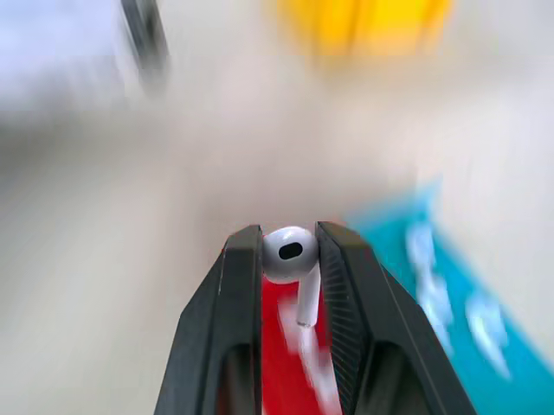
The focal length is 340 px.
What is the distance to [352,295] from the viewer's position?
6.5cm

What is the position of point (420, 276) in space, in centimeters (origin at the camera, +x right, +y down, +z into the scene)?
(9.0, 4.3, 20.8)

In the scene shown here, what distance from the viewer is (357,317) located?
0.063 meters

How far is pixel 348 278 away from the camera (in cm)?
6.8

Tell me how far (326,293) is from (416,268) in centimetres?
14.6

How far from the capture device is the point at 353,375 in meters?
0.065

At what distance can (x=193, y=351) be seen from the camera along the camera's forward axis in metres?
0.059

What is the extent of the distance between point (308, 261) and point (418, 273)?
14.0 centimetres

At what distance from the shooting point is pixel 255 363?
0.061 meters

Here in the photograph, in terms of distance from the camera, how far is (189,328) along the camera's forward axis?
0.063m

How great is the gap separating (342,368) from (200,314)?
33 millimetres

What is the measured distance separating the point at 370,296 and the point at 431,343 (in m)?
0.013

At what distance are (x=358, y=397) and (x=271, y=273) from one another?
3.9 centimetres

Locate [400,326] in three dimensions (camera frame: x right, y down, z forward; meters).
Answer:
(0.023, 0.021, 0.060)

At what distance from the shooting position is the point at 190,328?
63 millimetres

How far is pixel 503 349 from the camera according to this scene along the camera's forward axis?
18.7 cm

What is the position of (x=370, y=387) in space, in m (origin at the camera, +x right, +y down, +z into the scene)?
(0.018, 0.034, 0.063)
